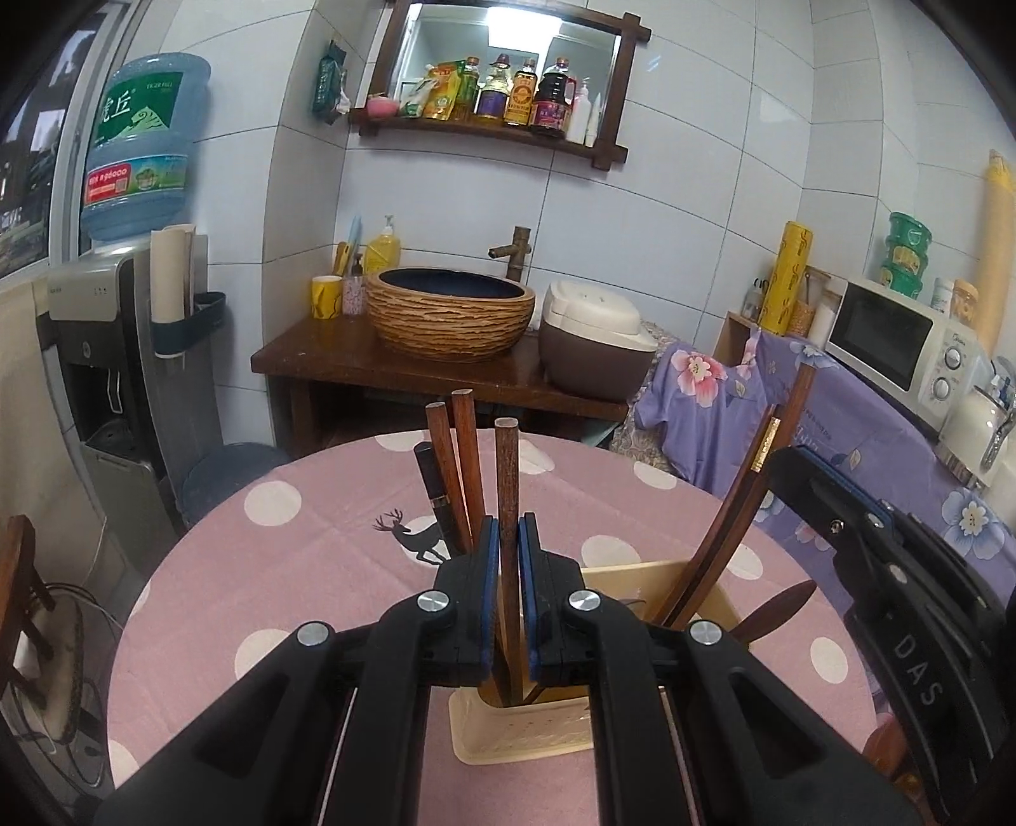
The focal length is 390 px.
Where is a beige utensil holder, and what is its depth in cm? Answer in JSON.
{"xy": [527, 731], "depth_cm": 14.3}
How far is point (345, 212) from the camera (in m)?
0.936
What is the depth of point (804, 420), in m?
0.760
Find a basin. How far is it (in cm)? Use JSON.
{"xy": [451, 312], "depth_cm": 69.3}
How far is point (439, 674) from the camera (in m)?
0.066
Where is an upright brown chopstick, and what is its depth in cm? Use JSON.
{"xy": [506, 483], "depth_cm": 12.5}
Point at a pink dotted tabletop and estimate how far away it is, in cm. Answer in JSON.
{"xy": [286, 572], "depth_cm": 29.9}
